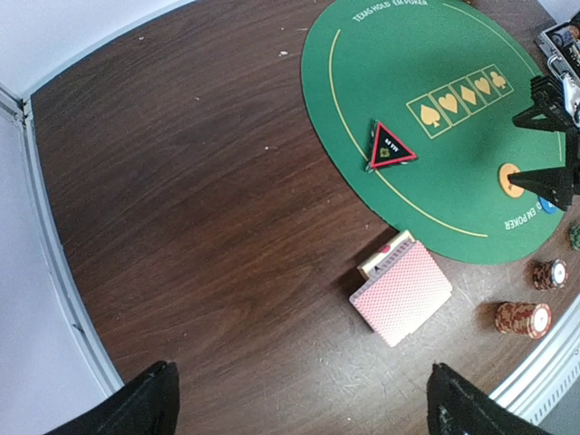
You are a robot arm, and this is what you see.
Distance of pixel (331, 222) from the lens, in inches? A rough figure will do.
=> 13
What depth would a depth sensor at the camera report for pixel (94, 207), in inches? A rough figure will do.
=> 12
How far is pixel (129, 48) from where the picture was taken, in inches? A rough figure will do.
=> 14
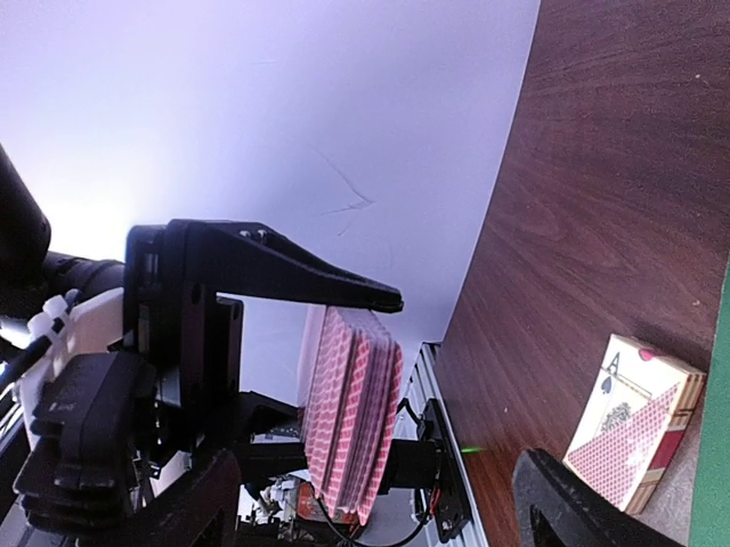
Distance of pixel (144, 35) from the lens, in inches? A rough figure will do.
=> 16
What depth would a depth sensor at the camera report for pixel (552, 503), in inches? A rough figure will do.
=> 3
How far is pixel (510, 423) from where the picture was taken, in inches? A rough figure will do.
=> 13
